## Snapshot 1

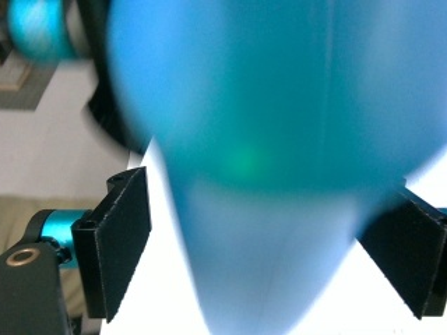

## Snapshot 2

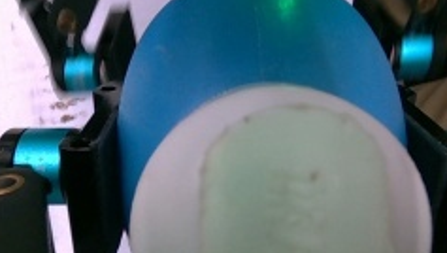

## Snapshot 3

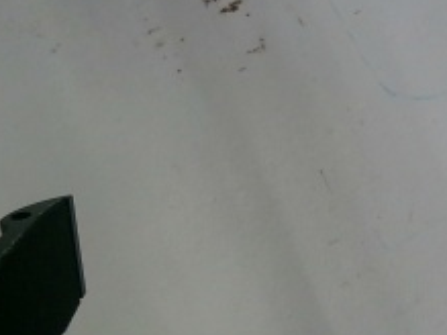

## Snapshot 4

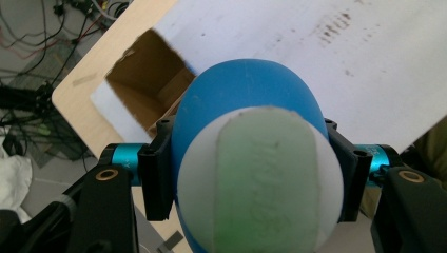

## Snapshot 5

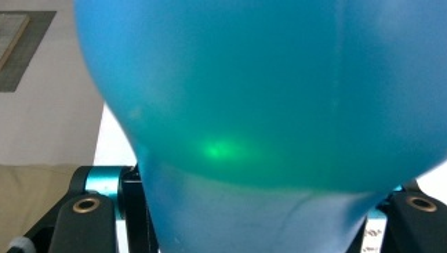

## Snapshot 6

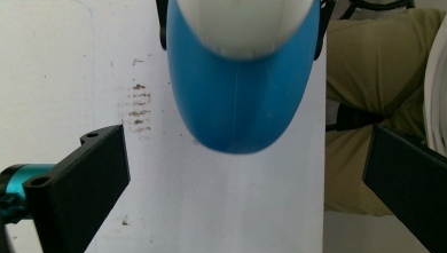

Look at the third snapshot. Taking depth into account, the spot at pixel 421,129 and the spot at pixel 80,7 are 24.1 cm apart.
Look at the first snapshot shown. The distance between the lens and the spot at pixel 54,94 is 135.1 cm.
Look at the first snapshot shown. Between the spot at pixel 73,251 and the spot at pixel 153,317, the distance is 19.3 cm.
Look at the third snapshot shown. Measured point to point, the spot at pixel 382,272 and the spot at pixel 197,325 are 12.2 cm apart.
